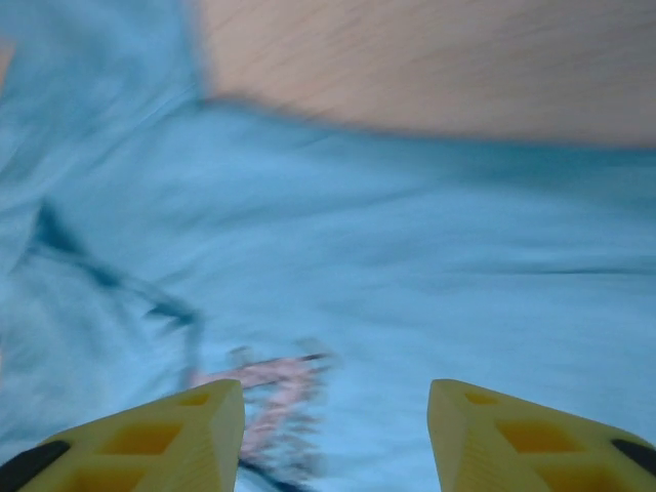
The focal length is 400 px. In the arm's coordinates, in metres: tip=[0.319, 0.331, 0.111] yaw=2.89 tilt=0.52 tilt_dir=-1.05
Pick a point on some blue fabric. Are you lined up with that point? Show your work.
Blue fabric: pixel (167, 220)
Spot straight below the gripper: (415, 306)
Offset right in the image: about -0.143 m
Offset up in the image: about 0.040 m
Image right, in the arm's axes = (cos(yaw), sin(yaw)) = (cos(2.89), sin(2.89)) = (-0.969, 0.249)
Image up, in the arm's axes = (-sin(yaw), cos(yaw)) = (-0.249, -0.969)
Move = offset right * image right + offset up * image up = -0.143 * (-0.969, 0.249) + 0.040 * (-0.249, -0.969) = (0.129, -0.074) m
Goal = tip + move = (0.319, 0.331) + (0.129, -0.074) = (0.448, 0.257) m
Distance to move = sqrt(0.129^2 + (-0.074)^2) = 0.149 m
Lined up (within 0.02 m)? 0.149 >= 0.02, so no
